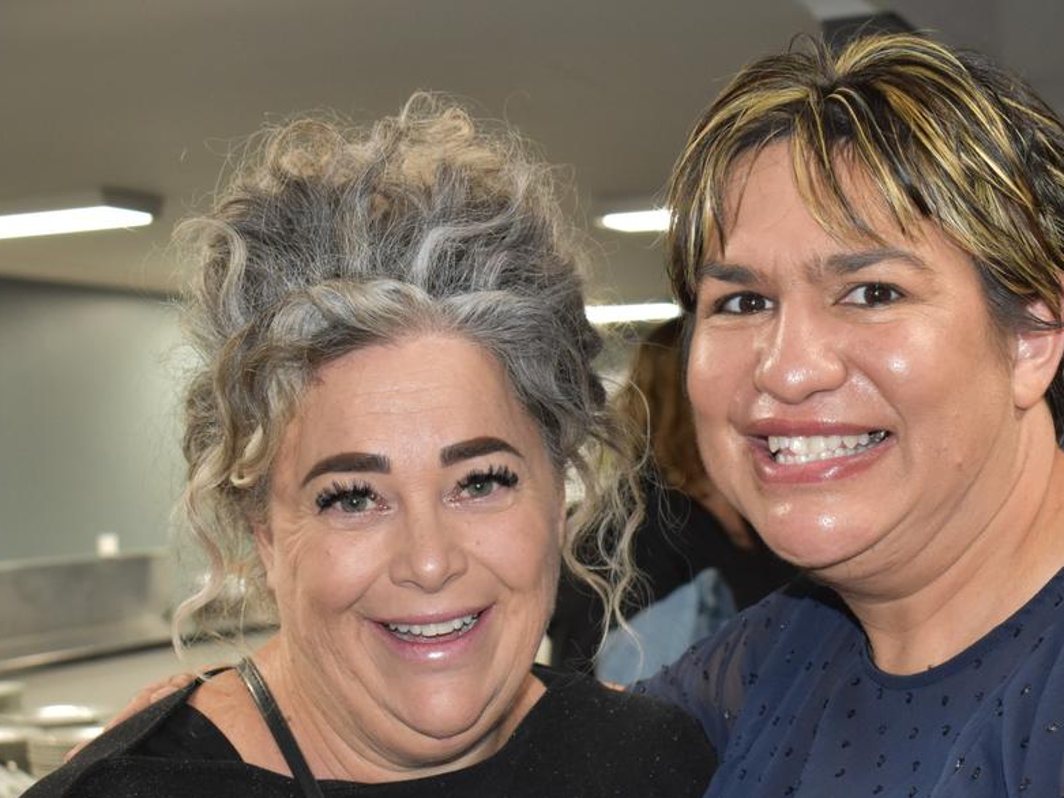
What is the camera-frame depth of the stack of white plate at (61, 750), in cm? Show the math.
Edges: (32, 774), (100, 725)
Physical span across the view ≈ 17.4 cm
Span in pixels = √((100 − 32)² + (774 − 725)²) = 84 px
Focal length ≈ 1520 px
Distance = focal length × physical span / span in pixels = 1520 × 17.4 / 84 = 314.9 cm
